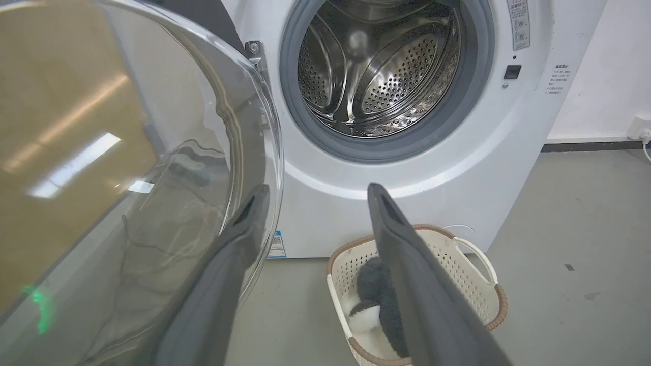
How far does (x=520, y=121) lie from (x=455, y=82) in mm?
130

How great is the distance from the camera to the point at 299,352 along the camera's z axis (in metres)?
0.516

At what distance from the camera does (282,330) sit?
1.822 feet

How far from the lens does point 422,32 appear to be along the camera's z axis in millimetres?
669

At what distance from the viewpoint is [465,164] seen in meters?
0.486

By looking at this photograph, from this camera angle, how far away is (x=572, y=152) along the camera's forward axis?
102.6 centimetres

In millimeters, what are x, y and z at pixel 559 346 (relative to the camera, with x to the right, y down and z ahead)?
(487, 349, 478)

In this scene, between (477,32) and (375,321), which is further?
(375,321)

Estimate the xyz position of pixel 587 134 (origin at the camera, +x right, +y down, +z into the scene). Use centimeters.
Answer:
(111.6, -18.3, 99.4)

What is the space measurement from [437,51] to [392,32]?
13.4cm

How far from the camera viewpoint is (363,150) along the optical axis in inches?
19.37

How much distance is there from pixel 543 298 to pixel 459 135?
462 millimetres

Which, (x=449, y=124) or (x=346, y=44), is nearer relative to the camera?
(x=449, y=124)

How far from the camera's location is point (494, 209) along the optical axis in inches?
21.47

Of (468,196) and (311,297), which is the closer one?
(468,196)

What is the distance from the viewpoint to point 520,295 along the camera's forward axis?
574 millimetres

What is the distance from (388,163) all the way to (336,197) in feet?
0.423

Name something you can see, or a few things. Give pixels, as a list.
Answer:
- door [127,167]
